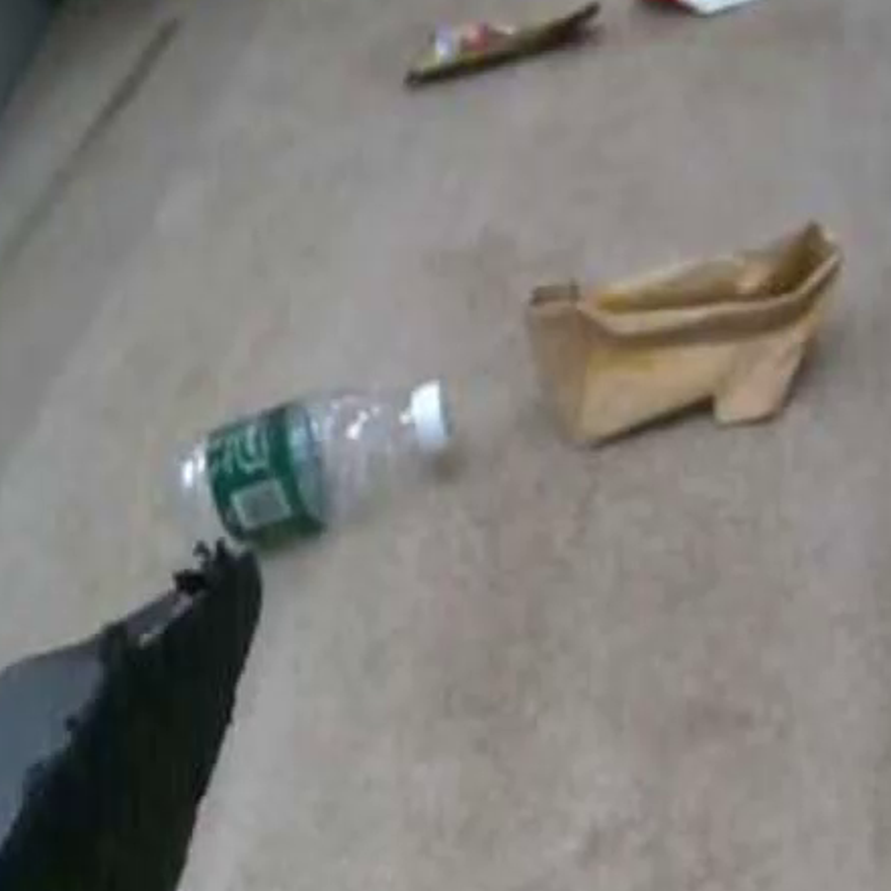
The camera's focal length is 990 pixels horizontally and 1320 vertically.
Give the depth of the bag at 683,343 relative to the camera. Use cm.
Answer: 59
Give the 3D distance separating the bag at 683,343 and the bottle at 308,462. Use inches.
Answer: 9
